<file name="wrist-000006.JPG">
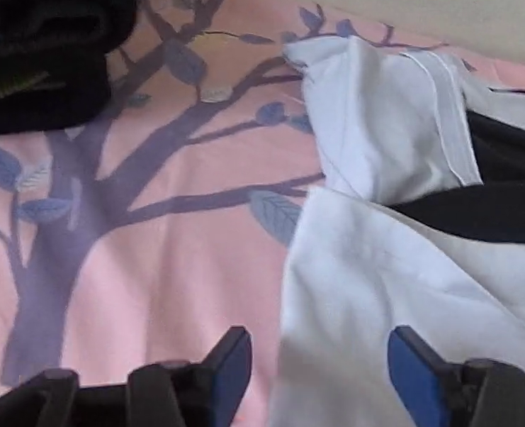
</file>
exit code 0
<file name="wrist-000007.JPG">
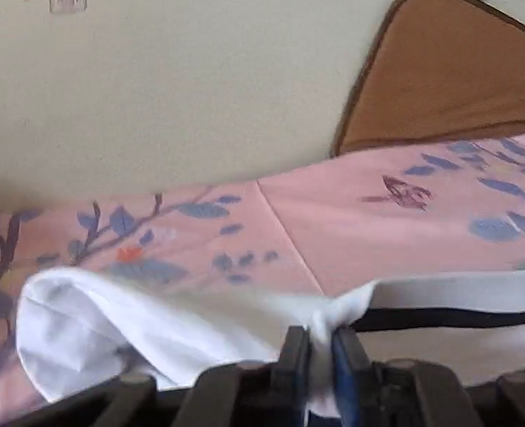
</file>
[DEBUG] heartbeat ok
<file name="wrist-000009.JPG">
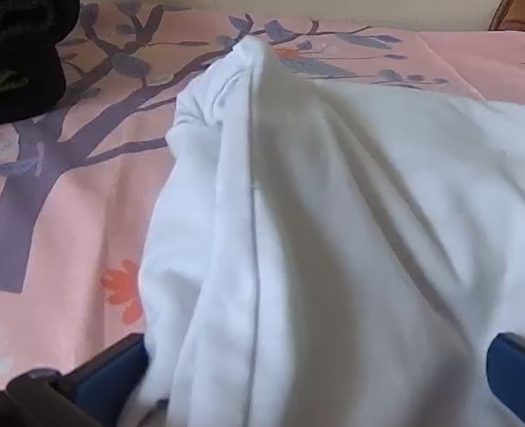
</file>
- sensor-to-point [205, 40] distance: 409 mm
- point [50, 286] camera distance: 177 mm
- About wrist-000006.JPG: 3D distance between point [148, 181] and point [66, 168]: 40 mm
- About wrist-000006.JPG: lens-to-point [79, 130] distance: 257 mm
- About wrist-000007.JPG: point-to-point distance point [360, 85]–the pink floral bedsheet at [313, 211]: 158 mm
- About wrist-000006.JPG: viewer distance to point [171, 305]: 197 mm
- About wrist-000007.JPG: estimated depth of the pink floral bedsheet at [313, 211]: 477 mm
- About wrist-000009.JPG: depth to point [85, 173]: 236 mm
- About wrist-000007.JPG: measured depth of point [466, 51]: 550 mm
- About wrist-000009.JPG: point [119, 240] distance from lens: 199 mm
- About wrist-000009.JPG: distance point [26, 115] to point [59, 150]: 50 mm
